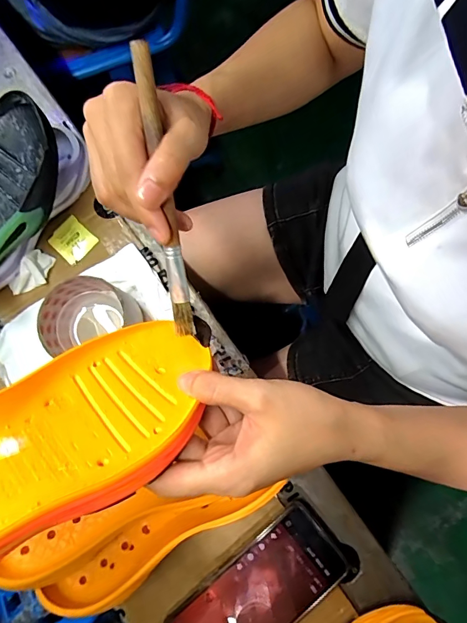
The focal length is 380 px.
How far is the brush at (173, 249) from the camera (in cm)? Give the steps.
Opposite edges: (139, 40), (186, 335)
Physical size across the line of sight ≈ 19.0 cm
Size in pixels = sqrt((186 - 139)^2 + (335 - 40)^2) = 299 px
Distance from the camera = focal length * physical size / size in pixels = 380 * 19.0 / 299 = 24.1 cm
